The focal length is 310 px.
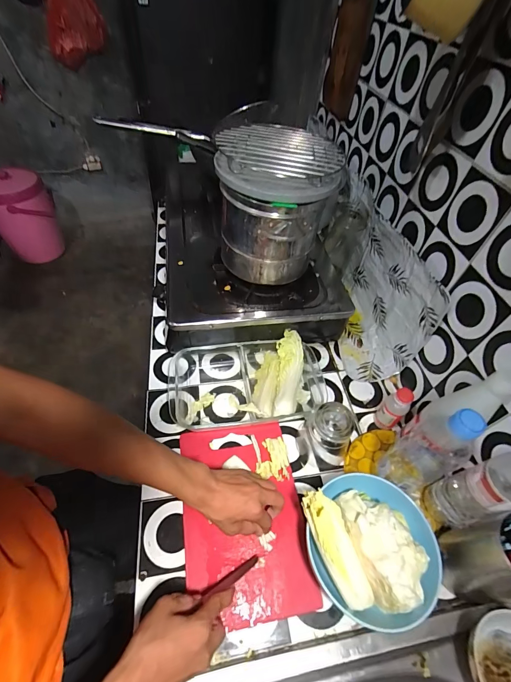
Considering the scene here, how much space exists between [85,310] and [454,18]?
1.764m

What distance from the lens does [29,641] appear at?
279 millimetres

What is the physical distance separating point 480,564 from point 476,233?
0.445 m

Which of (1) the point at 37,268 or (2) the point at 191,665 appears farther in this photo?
(1) the point at 37,268

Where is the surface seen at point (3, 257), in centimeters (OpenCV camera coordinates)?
(-135.9, -44.7, 167.9)

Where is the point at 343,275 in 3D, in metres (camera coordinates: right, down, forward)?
(0.232, -0.173, 0.825)

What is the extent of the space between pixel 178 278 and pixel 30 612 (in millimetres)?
647

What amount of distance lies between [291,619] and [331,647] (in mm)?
55

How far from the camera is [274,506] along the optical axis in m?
0.437

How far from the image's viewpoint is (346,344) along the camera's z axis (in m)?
0.714

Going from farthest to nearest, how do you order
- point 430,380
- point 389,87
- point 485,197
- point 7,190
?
point 7,190
point 389,87
point 430,380
point 485,197

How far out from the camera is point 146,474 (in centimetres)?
36.3

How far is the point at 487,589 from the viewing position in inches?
15.39

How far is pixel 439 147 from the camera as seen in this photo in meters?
0.499

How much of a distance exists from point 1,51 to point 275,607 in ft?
5.960

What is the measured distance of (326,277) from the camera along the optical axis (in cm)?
80.3

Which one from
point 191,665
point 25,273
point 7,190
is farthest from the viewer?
point 25,273

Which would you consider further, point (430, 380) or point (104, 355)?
point (104, 355)

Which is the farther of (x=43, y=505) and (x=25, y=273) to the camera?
(x=25, y=273)

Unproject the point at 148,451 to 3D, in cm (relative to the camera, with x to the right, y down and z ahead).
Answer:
(-12.6, 13.0, 36.6)

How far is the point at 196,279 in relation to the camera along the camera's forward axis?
2.470 ft

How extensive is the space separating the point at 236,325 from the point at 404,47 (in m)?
0.604

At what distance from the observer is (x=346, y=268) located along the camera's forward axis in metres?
0.813
